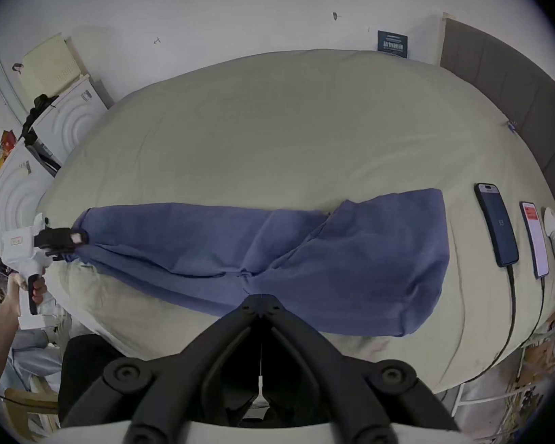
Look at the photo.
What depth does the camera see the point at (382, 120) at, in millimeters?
310
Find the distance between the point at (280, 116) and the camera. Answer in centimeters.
34.8
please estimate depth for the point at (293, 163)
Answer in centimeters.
27.9
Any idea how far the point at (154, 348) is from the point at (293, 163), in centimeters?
32.2
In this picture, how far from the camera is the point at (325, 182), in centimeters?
25.6
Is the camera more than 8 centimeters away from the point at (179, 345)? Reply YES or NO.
YES
